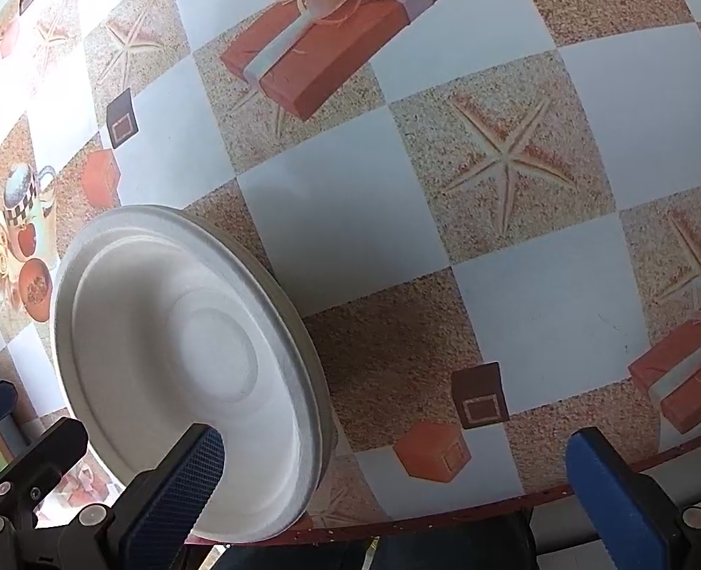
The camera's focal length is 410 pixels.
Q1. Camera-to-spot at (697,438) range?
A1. 5.9 inches

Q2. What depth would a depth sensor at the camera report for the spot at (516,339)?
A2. 6.6 inches

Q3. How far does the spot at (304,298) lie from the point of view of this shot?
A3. 7.4 inches

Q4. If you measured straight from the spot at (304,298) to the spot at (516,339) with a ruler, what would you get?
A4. 3.7 inches

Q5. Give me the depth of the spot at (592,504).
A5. 3.2 inches

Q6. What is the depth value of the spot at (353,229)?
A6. 6.9 inches

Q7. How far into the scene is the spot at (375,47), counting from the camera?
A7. 6.1 inches

